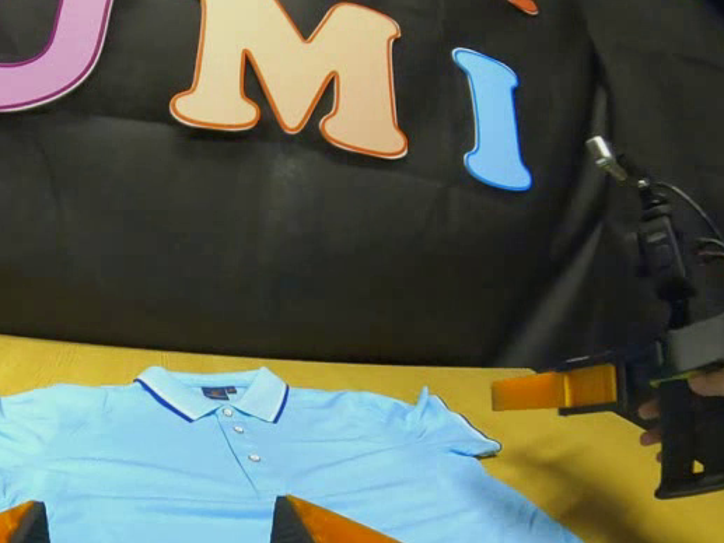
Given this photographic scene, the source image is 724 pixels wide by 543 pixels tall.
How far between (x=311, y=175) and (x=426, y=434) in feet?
1.294

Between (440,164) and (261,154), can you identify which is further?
(440,164)

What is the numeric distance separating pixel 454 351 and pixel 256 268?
386 mm

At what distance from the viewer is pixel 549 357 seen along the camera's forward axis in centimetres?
85.4

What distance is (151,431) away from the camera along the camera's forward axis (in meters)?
0.335

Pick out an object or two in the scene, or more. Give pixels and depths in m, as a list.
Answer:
- black cloth wall [56, 227]: 0.458 m
- light blue polo shirt [196, 507]: 0.243 m

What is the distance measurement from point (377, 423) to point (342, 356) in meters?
0.207

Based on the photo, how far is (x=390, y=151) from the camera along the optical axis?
64.8cm

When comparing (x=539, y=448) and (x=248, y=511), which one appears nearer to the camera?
(x=248, y=511)

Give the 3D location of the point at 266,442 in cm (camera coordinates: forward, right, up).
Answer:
(37.0, -7.7, -17.4)

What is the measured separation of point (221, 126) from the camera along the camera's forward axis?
0.538 metres

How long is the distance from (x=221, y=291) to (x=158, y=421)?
0.250 m

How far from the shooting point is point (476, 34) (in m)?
0.726

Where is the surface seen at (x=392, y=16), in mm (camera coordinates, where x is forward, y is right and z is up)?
(642, 105, 471)

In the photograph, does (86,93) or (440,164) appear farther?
(440,164)

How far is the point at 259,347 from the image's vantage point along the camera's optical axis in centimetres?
61.2

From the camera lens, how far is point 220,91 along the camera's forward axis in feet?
1.742

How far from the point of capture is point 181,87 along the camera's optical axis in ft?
1.666
